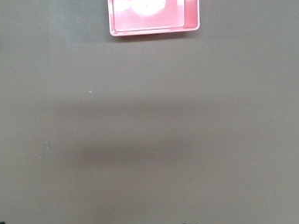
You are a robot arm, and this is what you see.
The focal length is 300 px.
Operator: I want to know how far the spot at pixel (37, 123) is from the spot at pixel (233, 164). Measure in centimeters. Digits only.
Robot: 40.2
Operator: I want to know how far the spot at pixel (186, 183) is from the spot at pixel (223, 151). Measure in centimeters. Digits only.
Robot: 9.9
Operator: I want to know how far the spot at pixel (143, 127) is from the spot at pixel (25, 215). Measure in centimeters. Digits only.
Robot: 31.2
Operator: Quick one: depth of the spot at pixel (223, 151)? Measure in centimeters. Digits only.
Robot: 62.0
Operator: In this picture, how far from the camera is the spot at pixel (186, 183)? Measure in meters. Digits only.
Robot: 0.626
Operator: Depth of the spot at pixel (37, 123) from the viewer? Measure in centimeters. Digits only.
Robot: 56.3
